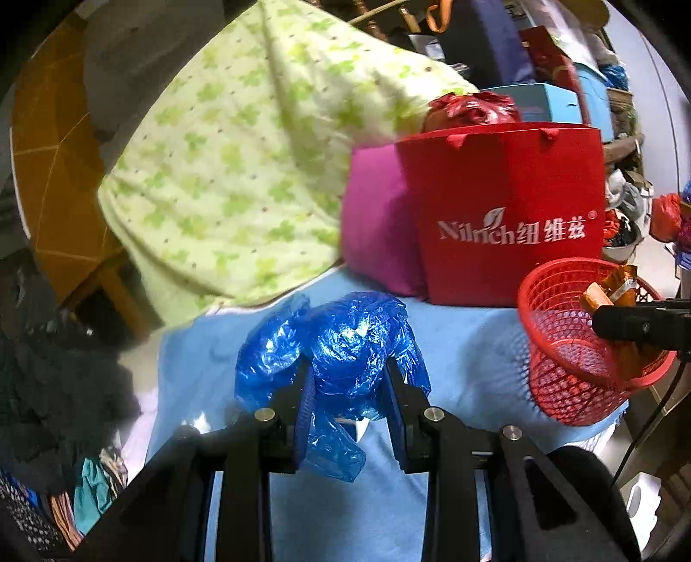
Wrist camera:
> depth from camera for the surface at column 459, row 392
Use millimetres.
It's roughly 340 mm from the lens.
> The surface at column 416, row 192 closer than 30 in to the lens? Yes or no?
yes
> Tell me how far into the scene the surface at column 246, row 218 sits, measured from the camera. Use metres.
Approximately 0.974 m.
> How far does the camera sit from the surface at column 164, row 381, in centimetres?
I'd estimate 60.9 cm.
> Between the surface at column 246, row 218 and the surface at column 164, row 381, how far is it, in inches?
Looks like 26.6 in.
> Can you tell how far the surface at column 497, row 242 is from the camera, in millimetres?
The camera is 354 mm from the surface at column 497, row 242.
